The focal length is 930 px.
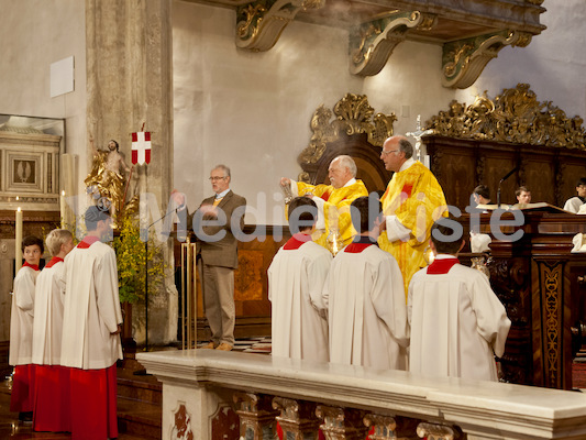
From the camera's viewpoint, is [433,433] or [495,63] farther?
[495,63]

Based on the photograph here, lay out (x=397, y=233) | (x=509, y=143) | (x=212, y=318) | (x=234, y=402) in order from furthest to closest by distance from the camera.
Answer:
(x=509, y=143), (x=212, y=318), (x=397, y=233), (x=234, y=402)

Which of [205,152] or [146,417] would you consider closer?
[146,417]

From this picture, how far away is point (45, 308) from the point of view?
7.59 m

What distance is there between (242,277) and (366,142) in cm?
291

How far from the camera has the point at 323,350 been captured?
6375 millimetres

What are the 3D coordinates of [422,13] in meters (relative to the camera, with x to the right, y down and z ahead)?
(1.68, -2.66, 11.98)

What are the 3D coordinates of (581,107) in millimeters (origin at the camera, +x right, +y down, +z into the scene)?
(4928, -1928, 15856)

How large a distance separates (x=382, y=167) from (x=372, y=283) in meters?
8.06

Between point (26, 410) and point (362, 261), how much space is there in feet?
12.9

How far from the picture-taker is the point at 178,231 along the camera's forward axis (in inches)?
352

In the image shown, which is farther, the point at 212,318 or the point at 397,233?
the point at 212,318

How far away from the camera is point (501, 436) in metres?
2.54

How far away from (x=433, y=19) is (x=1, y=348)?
6.73 metres

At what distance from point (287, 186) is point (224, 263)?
3.93 feet

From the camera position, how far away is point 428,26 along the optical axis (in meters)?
12.1

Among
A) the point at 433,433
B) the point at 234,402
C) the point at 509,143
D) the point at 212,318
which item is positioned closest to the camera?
the point at 433,433

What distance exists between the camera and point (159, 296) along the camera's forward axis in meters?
9.98

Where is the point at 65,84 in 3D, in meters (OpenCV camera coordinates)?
(-2.68, -1.60, 10.92)

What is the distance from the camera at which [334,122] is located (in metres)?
12.9

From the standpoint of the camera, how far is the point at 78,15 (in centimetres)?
1073

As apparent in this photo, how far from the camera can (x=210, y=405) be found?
3.76m

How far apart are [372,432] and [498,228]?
2717 mm
